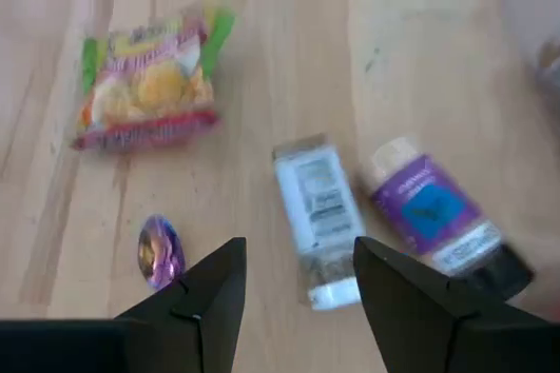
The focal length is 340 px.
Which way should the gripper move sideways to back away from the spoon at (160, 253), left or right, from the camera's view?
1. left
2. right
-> 2. right
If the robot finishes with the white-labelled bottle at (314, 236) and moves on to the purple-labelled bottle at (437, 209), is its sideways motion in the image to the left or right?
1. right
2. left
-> 1. right
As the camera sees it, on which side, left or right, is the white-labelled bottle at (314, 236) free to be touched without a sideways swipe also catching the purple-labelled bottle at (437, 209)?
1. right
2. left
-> 2. left
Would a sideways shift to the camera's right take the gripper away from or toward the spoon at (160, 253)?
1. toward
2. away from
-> 2. away from
